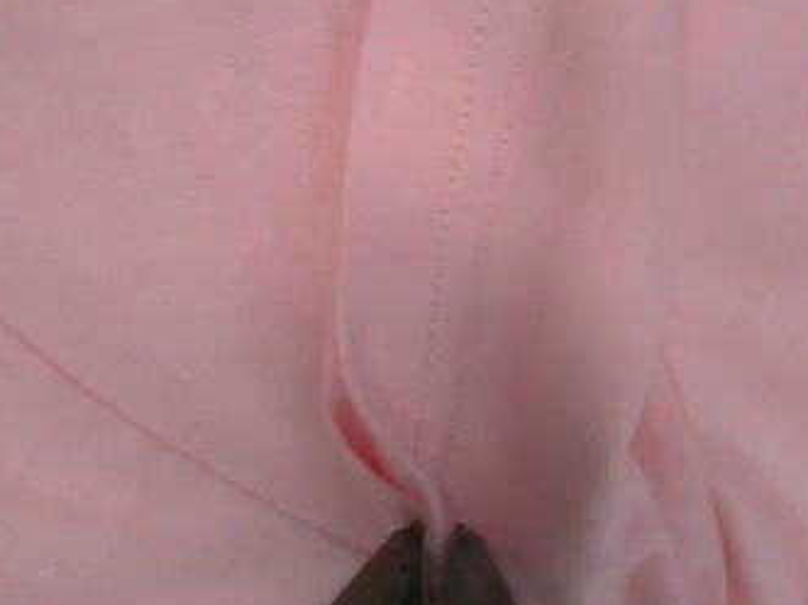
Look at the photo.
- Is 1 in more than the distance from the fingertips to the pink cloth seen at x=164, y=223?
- No
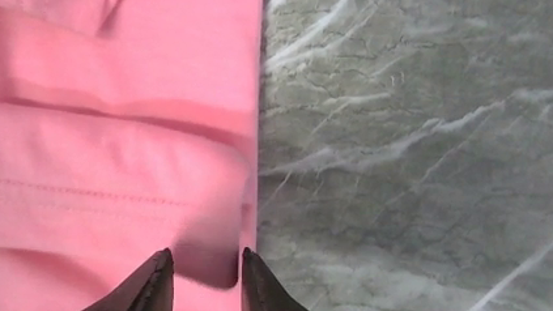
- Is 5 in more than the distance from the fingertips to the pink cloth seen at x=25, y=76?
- Yes
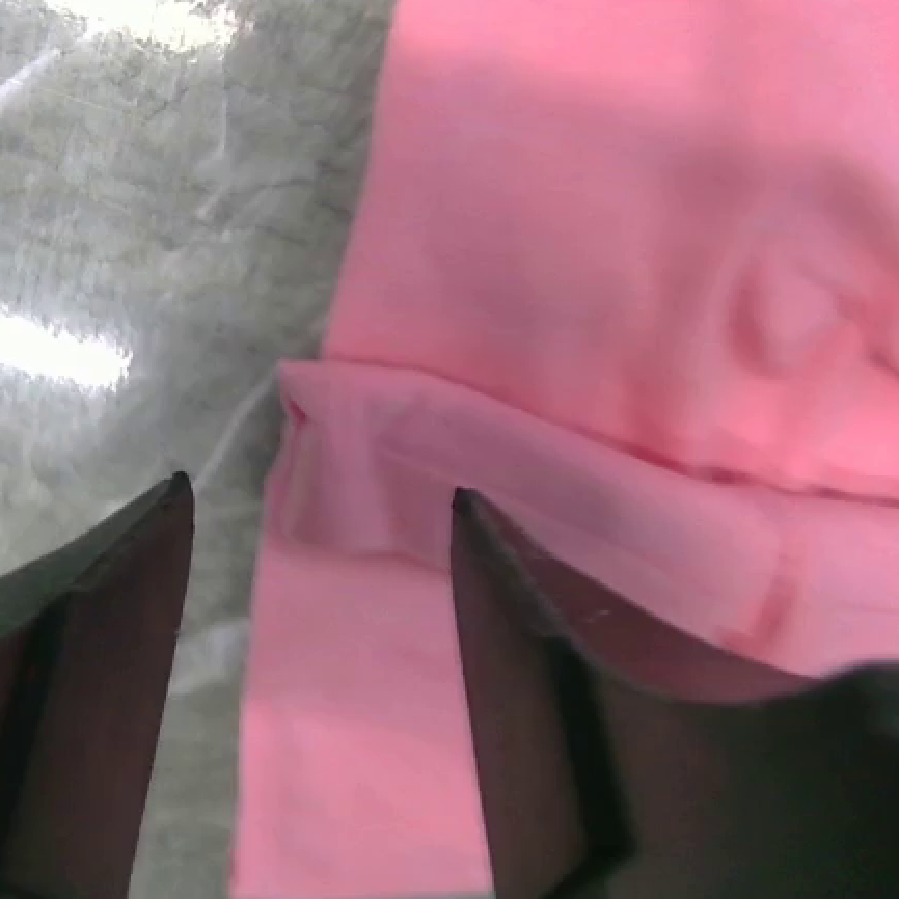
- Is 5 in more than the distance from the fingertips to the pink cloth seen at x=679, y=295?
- Yes
